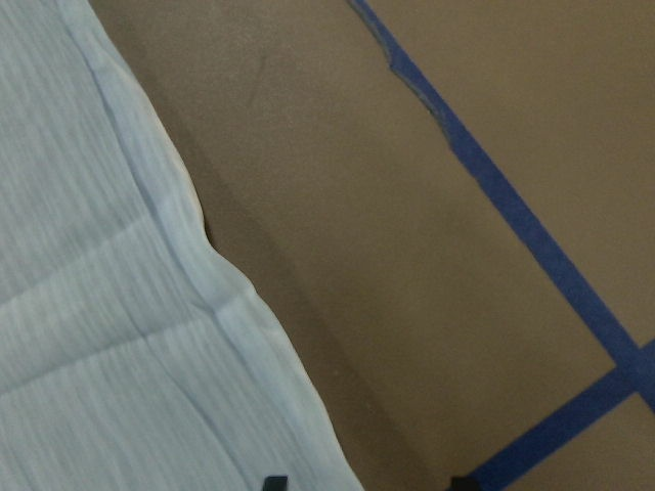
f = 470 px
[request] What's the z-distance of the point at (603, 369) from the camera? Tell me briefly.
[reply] 16.1 centimeters from the camera.
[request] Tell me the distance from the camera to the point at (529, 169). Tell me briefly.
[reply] Somewhere near 17.7 centimeters.
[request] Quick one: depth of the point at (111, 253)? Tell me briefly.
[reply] Maybe 17.8 centimeters.
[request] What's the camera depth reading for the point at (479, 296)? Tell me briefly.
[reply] 16.9 centimeters or so.
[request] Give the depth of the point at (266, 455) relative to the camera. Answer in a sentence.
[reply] That's 16.0 centimeters.
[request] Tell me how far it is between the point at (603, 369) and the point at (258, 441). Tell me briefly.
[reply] Straight line: 12.0 centimeters.
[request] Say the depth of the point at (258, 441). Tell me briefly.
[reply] Roughly 16.1 centimeters.
